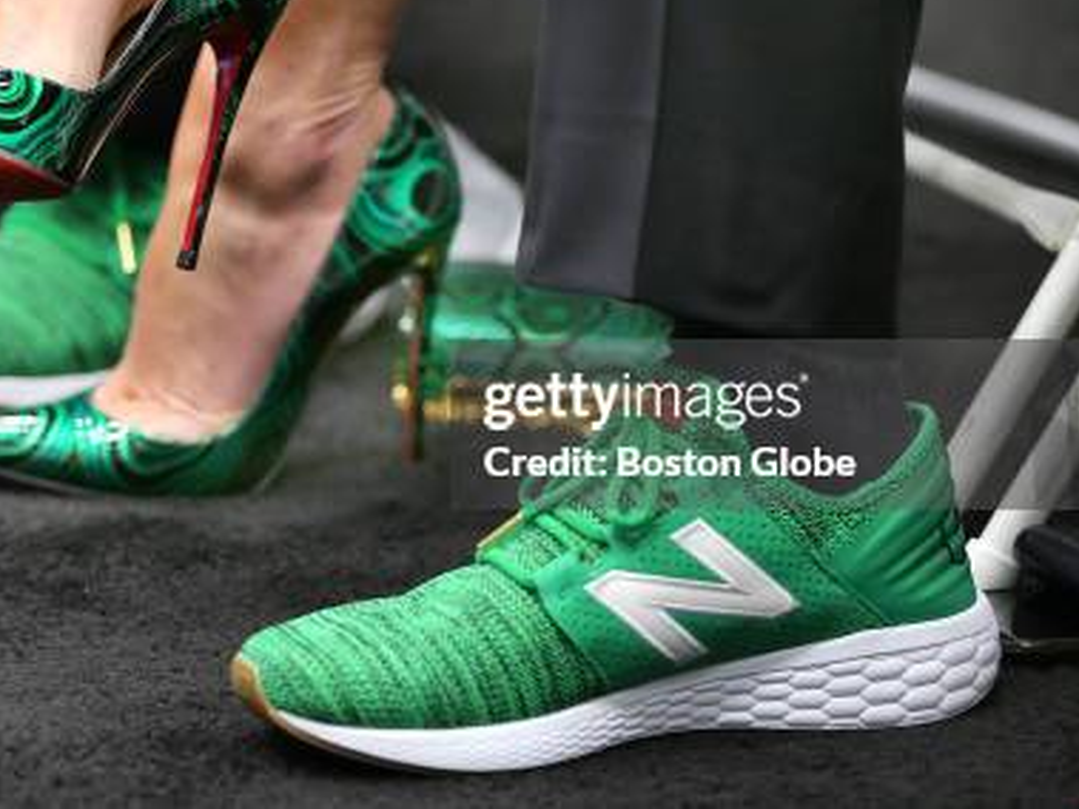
**Checking: how far is the white rubber sole of sneaker at (707, 699) from the point at (926, 554)? No need to be exact. Answer in a sentence.**
In the real scene, the white rubber sole of sneaker at (707, 699) and the point at (926, 554) are separated by 10 centimeters, point to point.

**Which one is more distant from the lens: the white rubber sole of sneaker at (707, 699) or the green high heel shoe at (260, 437)? Answer in a sentence.**
Between the white rubber sole of sneaker at (707, 699) and the green high heel shoe at (260, 437), the one lying at greater depth is the green high heel shoe.

**So how far away from us is the point at (926, 554) in this picture? No need to be exact. Answer in a sentence.**
Along the camera's viewing axis, the point at (926, 554) is 142 centimeters out.

